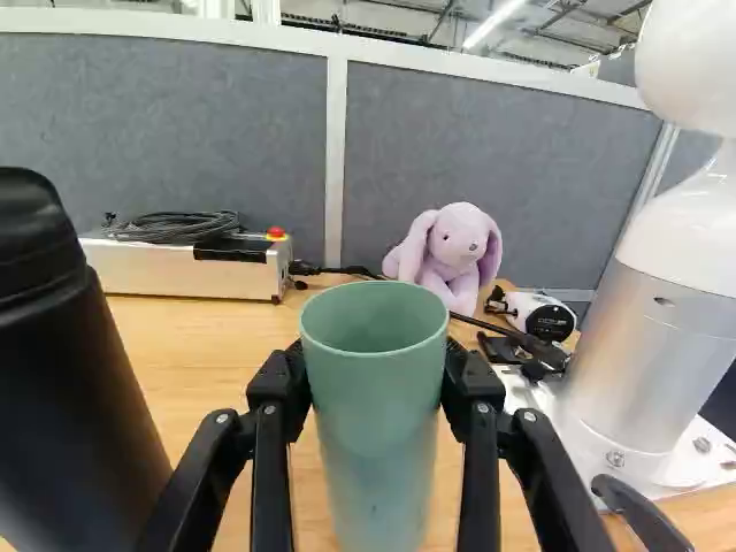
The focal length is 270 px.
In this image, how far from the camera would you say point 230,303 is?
1.681 feet

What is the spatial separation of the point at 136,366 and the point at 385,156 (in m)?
0.597

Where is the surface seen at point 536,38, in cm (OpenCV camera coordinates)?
(289.8, -450.2, 481.9)

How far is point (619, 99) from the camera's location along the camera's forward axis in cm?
64.1

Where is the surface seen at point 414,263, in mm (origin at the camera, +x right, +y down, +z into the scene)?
(72, -45, 525)

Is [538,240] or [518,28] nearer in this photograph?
[538,240]

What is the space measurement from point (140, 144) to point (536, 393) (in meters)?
0.866

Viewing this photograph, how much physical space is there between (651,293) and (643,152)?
2.467ft

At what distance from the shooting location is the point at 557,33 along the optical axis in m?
4.718

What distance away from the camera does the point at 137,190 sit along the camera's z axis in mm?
610

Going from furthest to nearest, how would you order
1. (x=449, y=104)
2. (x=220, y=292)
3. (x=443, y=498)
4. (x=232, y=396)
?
(x=449, y=104)
(x=220, y=292)
(x=232, y=396)
(x=443, y=498)

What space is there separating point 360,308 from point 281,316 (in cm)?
35.7

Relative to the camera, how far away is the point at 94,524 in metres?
0.123

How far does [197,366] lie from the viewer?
1.178 ft

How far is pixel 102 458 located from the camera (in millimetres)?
121

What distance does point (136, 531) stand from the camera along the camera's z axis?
143mm

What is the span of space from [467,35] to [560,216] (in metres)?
6.029

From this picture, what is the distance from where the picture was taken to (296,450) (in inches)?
10.44

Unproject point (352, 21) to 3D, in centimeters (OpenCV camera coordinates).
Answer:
(-41.2, -461.3, 467.1)

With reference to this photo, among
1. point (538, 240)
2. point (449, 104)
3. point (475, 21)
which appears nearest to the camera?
point (449, 104)

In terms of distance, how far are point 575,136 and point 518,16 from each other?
6.162 m

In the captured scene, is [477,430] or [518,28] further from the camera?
[518,28]
